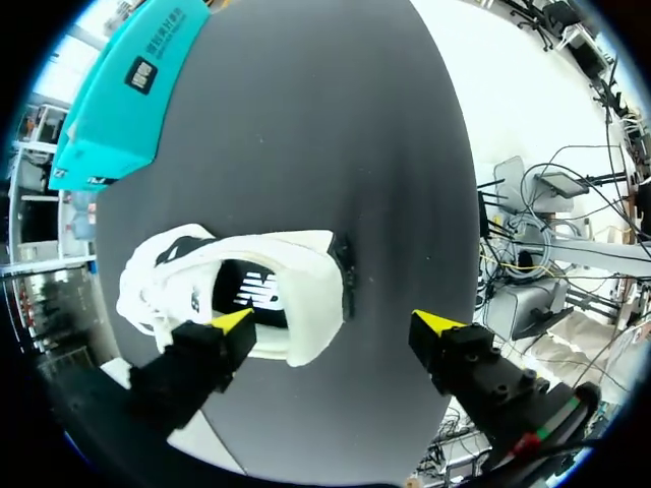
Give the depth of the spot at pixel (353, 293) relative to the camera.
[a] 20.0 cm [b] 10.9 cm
a
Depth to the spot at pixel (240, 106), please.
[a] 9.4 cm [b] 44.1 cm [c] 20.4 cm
c
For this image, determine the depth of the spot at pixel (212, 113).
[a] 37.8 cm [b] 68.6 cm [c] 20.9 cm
c
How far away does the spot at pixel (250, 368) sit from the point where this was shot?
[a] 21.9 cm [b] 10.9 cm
a
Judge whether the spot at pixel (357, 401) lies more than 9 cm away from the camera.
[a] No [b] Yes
b
